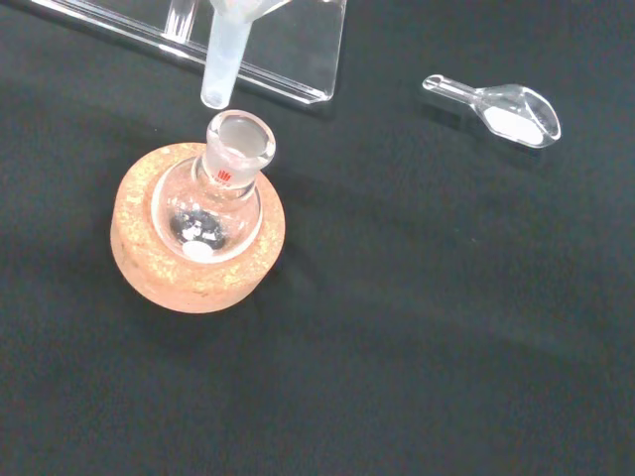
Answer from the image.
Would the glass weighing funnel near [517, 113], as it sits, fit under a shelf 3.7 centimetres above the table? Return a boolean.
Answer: True
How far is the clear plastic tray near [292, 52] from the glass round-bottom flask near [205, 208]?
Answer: Around 16.3 centimetres.
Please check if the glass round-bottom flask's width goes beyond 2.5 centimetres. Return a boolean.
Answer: True
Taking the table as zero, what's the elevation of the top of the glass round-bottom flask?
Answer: Around 9.1 centimetres.
